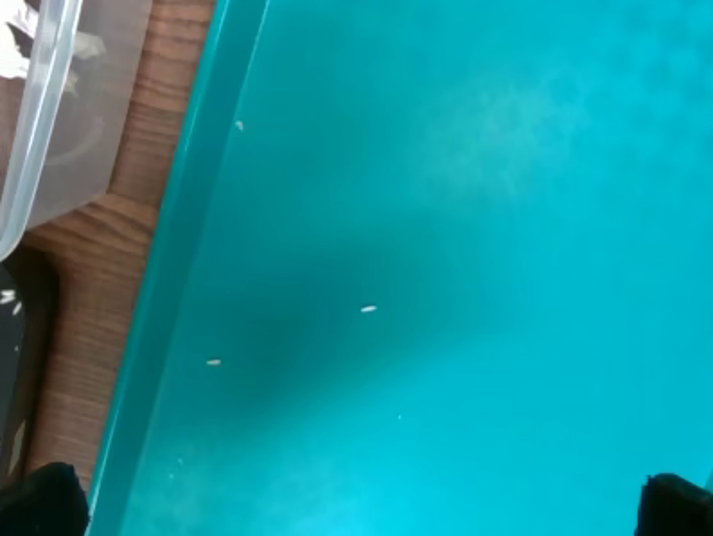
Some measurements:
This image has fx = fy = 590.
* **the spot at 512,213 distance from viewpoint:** 10.1 inches
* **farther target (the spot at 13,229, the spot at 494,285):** the spot at 494,285
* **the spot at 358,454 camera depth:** 10.9 inches
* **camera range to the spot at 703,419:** 10.9 inches
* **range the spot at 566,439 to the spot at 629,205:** 4.5 inches
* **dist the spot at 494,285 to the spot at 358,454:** 4.1 inches
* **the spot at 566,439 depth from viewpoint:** 11.0 inches
